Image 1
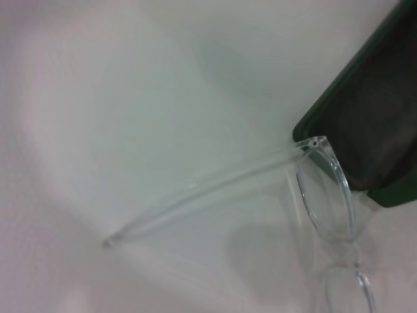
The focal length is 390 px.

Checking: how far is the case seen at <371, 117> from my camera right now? 28.9 centimeters
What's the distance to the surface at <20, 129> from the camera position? 24.8 centimeters
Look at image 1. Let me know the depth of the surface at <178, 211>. 26.9 centimeters
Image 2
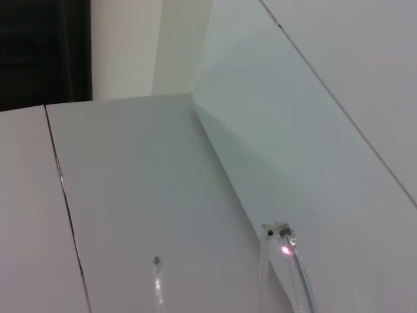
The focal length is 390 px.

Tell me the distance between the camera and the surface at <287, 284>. 74.9 centimeters
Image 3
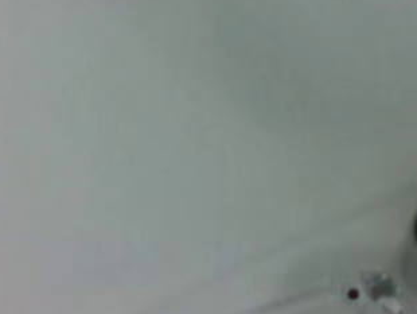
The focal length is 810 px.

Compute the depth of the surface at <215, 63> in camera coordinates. 21.6 centimeters
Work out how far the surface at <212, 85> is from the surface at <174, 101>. 1.1 centimeters
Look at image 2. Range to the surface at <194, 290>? 73.5 centimeters
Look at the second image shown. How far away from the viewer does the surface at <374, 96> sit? 46.6 centimeters
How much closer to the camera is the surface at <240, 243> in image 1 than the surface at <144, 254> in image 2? 47.7 centimeters
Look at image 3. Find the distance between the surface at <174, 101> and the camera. 21.5 centimeters
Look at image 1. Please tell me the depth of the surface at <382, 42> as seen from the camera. 29.7 centimeters
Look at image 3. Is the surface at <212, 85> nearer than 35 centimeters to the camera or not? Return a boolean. true
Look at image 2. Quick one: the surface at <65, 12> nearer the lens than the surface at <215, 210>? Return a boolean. false
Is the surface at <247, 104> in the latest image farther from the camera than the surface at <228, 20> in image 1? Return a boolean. false
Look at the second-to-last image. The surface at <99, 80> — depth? 243.0 centimeters
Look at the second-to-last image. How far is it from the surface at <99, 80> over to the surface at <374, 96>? 219.0 centimeters
